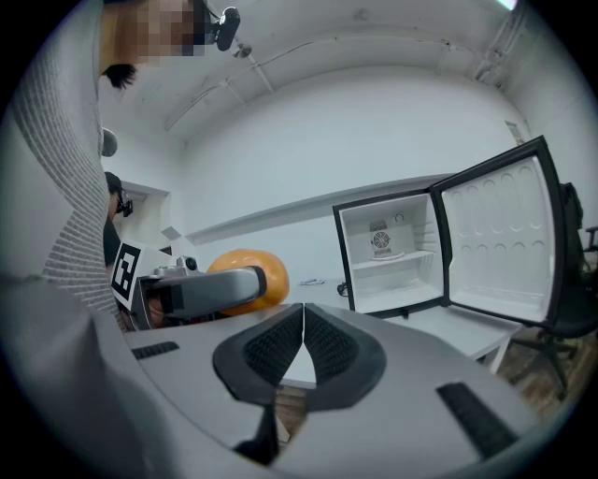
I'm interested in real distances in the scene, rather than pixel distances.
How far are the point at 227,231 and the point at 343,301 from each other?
1.51 m

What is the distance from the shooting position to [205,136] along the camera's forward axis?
176.4cm

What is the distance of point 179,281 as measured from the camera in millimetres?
94

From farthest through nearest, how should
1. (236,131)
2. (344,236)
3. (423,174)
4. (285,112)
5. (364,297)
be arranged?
(236,131), (285,112), (423,174), (364,297), (344,236)

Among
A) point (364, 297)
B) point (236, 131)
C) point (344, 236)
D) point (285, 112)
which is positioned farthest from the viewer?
point (236, 131)

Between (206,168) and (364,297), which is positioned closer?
(364,297)

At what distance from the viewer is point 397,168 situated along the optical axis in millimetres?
1051

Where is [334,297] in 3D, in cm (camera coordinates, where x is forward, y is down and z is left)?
(83.8, 39.3, -20.5)

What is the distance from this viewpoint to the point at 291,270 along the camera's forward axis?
1376 millimetres

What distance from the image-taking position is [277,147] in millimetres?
1373

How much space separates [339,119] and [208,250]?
87.83 inches

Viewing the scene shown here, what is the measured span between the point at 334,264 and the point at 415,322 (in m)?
0.91

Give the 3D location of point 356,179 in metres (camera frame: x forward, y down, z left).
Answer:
(1.157, -0.501, -0.487)

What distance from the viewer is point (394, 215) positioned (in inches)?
25.98

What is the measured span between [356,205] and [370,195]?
0.83 m

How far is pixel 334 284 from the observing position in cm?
108.2

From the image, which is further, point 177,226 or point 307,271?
point 177,226

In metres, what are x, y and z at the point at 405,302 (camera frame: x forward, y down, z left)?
(0.468, 0.272, -0.420)

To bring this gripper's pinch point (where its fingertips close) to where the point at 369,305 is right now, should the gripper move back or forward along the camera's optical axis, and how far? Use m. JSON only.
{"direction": "forward", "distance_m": 0.440}

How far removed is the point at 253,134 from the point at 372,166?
1.41m

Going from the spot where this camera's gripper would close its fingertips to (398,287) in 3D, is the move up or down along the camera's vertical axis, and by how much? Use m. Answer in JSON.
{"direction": "down", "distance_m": 0.210}

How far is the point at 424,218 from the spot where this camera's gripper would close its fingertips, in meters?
0.67

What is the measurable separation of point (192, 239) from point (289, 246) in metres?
1.61

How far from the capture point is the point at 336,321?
7.6 cm

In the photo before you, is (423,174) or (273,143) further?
(273,143)

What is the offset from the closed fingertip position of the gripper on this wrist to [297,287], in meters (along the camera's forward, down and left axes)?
(1.134, 0.419, 0.028)

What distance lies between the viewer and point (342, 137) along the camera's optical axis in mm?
1184
